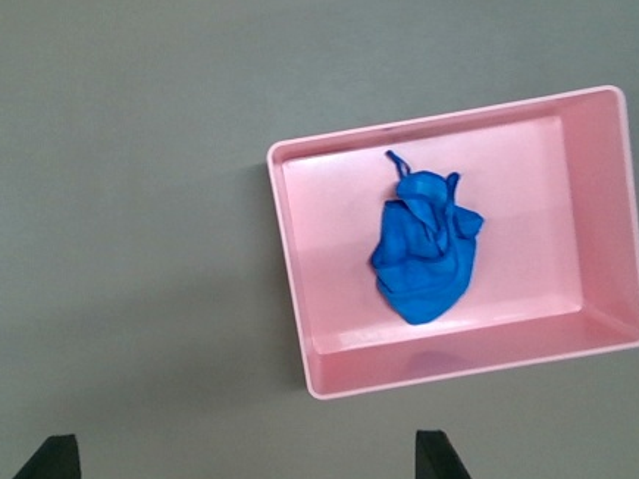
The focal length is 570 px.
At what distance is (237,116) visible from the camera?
603mm

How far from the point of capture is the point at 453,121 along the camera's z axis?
566mm

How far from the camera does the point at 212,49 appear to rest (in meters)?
0.59

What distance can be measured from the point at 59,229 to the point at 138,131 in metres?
0.14

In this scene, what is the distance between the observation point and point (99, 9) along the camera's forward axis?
58.2 centimetres

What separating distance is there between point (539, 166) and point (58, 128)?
0.52 meters

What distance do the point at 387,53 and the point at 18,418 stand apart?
579mm

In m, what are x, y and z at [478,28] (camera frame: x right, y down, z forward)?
(0.166, -0.222, 0.604)

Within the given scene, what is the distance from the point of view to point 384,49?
0.60 metres

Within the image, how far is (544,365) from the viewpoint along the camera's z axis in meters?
0.65

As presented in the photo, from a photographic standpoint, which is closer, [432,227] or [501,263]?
[432,227]

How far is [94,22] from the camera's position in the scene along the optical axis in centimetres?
58.4

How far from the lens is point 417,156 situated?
618 mm

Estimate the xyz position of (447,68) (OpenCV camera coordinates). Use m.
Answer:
(0.135, -0.181, 0.608)

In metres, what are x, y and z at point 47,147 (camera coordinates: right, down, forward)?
(-0.294, -0.100, 0.597)

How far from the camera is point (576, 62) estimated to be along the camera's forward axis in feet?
2.01

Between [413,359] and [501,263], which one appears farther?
[501,263]

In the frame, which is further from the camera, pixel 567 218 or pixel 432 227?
pixel 567 218

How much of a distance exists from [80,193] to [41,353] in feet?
0.62

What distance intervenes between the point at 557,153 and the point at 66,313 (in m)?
0.57

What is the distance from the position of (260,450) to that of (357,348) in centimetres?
16.3
